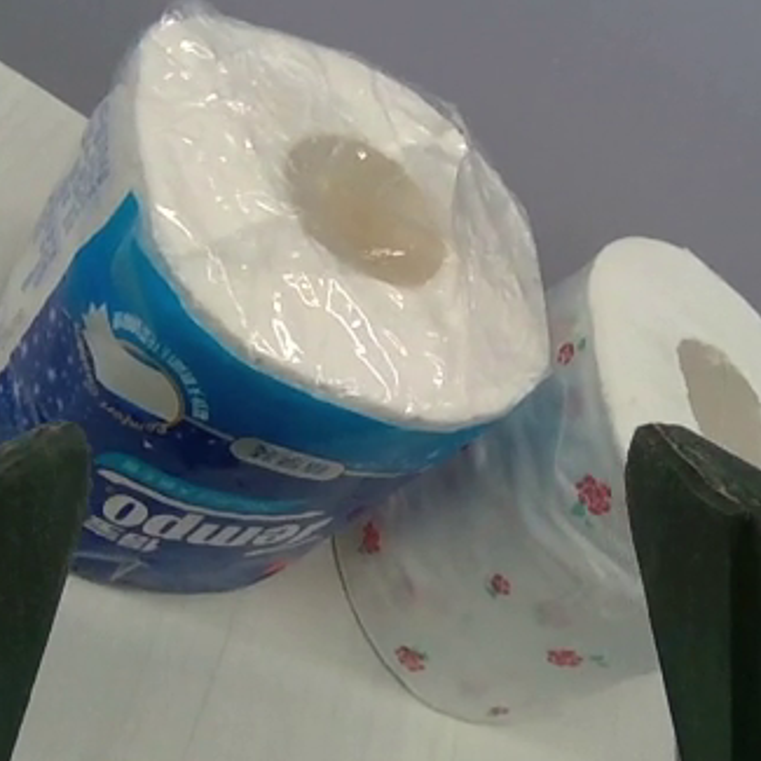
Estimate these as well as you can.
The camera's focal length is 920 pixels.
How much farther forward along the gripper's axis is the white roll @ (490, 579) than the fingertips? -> 1.9 cm
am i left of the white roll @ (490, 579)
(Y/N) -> Y
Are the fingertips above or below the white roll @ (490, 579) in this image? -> above
